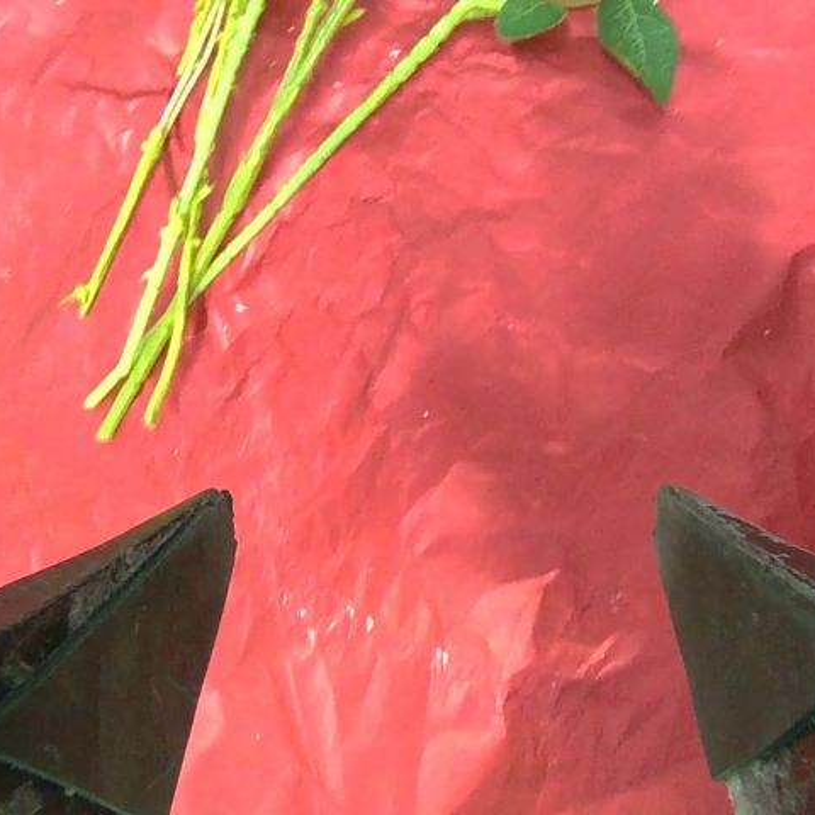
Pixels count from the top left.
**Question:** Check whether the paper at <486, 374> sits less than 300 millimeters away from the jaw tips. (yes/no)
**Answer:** yes

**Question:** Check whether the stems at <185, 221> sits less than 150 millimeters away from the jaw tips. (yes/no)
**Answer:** no

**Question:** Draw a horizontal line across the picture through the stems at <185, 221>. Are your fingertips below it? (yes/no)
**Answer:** yes

